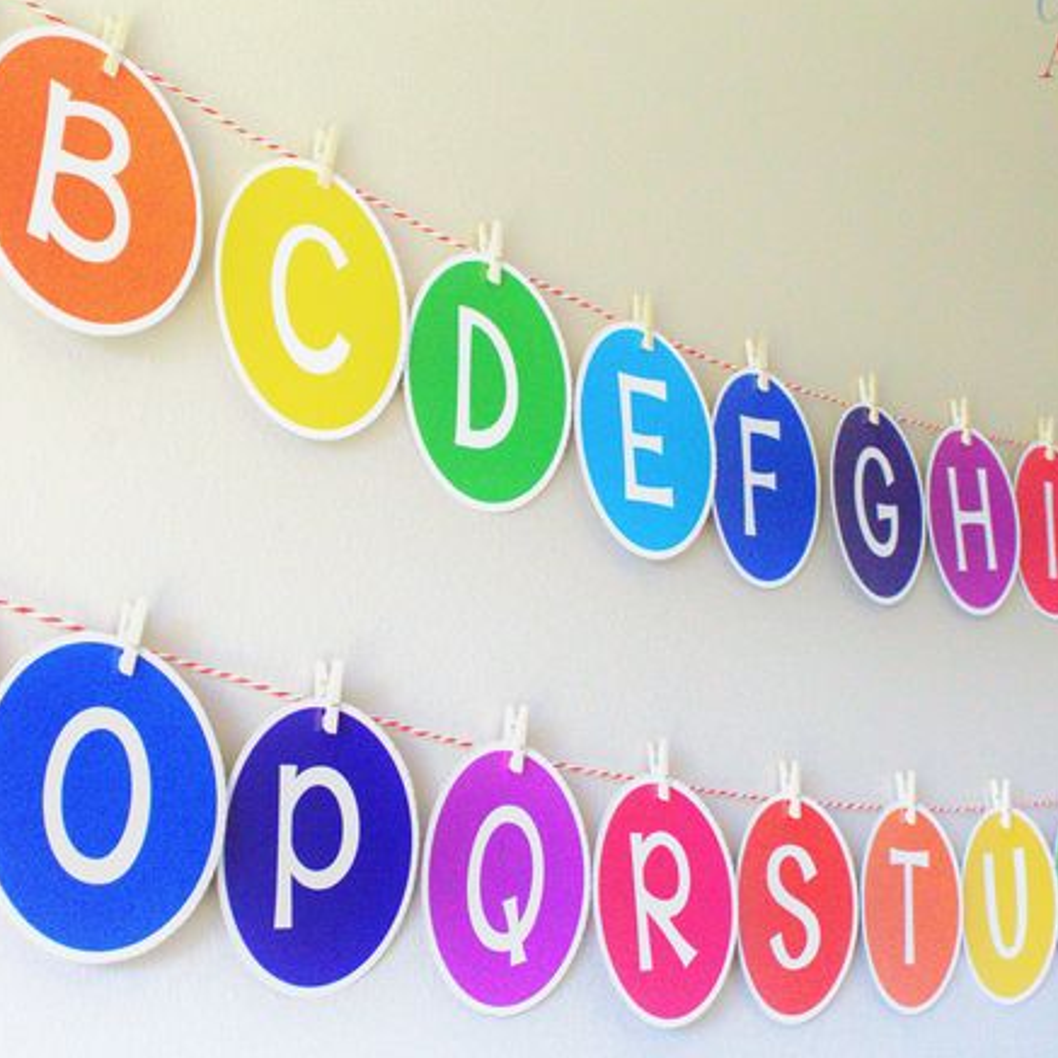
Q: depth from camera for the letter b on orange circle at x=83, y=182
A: Roughly 725 mm.
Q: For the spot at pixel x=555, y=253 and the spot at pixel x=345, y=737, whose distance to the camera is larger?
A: The spot at pixel x=555, y=253.
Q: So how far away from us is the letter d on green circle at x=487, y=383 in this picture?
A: Roughly 841 mm.
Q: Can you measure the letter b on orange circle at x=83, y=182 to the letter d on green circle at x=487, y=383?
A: Roughly 190 mm.
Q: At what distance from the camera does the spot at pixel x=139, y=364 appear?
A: Roughly 744 mm.
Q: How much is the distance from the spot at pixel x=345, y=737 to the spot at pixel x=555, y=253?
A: Roughly 237 mm.
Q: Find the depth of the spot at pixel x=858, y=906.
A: Roughly 959 mm.
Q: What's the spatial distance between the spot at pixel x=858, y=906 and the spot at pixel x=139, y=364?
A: Roughly 428 mm.
